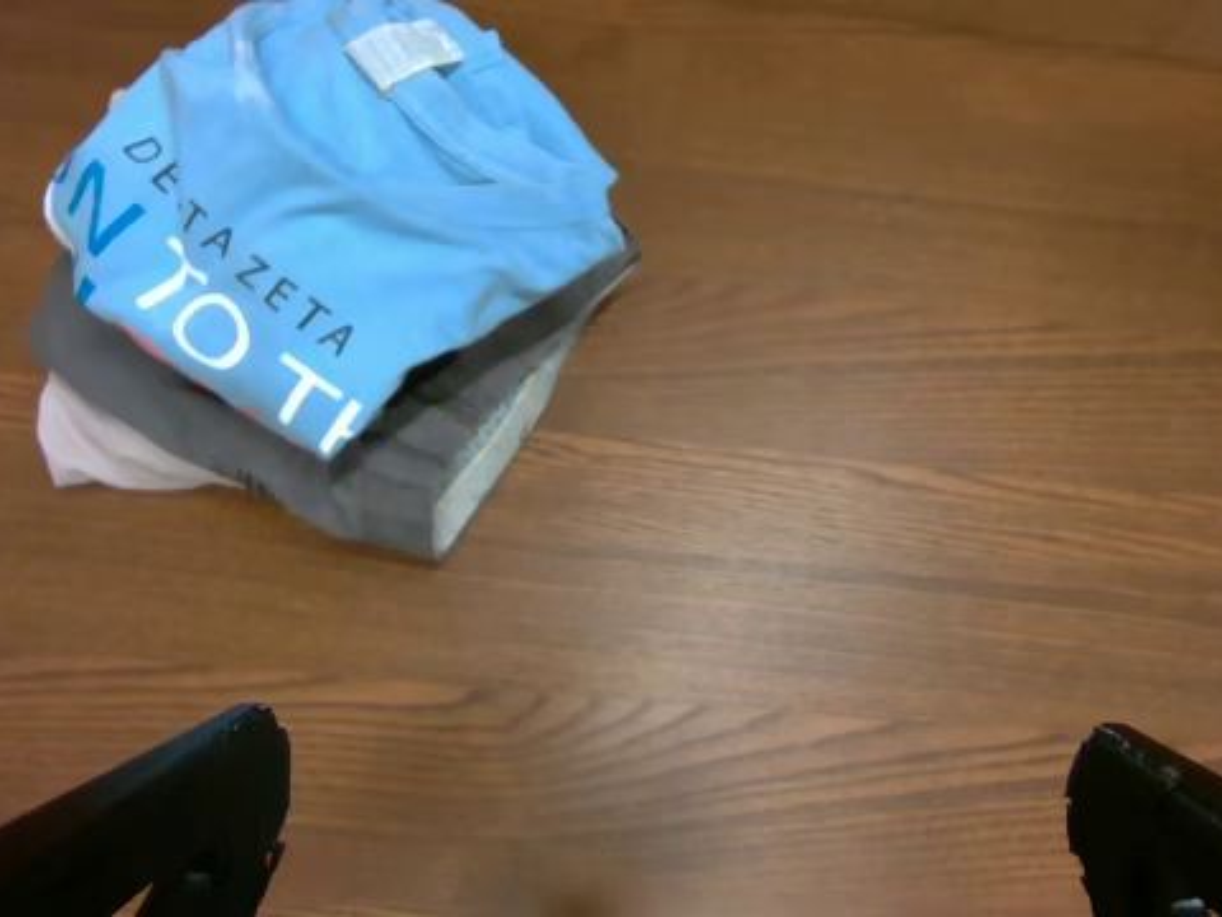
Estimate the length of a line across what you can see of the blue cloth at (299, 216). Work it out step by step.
Physical size ≈ 22.1 cm
Endpoints: (134, 335), (517, 61)
Apparent size = √((517 - 134)² + (335 - 61)²) = 471 px
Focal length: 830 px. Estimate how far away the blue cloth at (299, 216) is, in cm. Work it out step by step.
Depth = focal length · physical size / apparent size = 830 · 22.1 / 471 = 38.9 cm
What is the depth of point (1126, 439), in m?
0.577
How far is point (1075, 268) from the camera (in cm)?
61.2
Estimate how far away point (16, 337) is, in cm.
51.6
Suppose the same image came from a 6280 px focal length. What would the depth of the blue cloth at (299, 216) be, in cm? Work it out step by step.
Depth = focal length · physical size / apparent size = 6280 · 22.1 / 471 = 294.7 cm
